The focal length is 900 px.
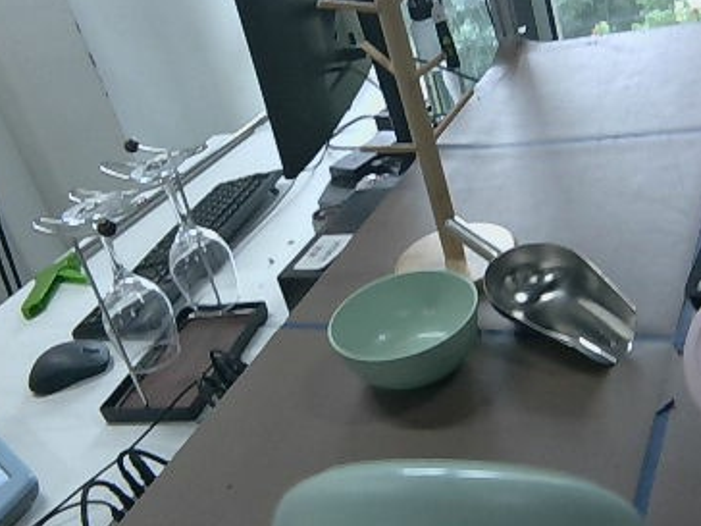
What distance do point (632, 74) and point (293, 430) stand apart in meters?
0.79

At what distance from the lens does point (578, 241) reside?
910 millimetres

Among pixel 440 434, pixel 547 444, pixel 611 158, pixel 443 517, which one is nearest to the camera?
pixel 443 517

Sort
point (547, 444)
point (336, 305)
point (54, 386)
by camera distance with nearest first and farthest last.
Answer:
point (547, 444), point (336, 305), point (54, 386)

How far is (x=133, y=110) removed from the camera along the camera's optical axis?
247.3cm

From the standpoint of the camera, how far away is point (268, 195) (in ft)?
4.91

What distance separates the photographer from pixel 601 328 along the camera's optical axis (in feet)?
2.47

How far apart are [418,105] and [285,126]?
1.138 ft

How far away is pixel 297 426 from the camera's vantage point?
778mm

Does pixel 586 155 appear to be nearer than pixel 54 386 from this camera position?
Yes

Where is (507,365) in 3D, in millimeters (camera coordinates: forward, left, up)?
(767, -134, -87)

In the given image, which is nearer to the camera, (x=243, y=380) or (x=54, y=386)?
(x=243, y=380)

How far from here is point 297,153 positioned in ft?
3.91

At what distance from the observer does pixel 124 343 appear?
1.03 m

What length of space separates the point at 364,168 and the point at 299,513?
1.32 m

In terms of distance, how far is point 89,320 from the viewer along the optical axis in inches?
49.89

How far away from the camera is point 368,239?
1.05 meters

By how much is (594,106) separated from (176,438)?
694mm

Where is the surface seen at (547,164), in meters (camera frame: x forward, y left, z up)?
(1.090, -0.243, 0.121)

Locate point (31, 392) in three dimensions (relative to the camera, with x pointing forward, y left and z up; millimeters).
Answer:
(1172, 408, -164)

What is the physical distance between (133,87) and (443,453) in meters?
2.00

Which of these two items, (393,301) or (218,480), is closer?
(218,480)

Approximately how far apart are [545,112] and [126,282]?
612 millimetres
